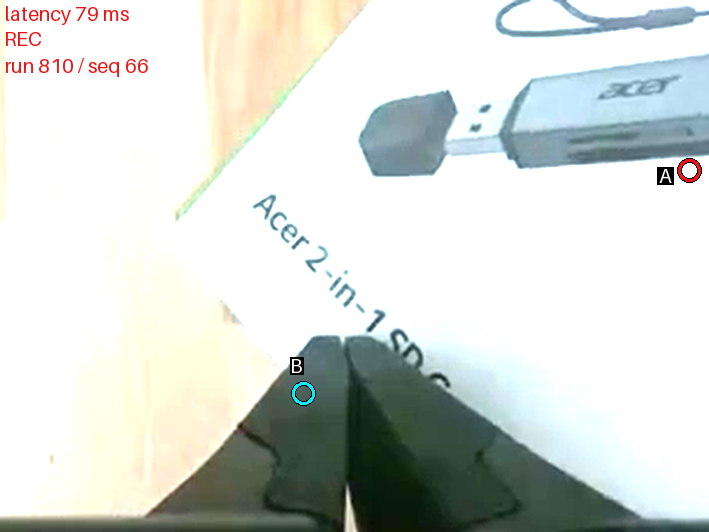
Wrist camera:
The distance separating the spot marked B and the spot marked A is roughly 5.0cm.
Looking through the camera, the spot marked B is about 8.5cm away.
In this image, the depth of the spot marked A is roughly 8.8cm.
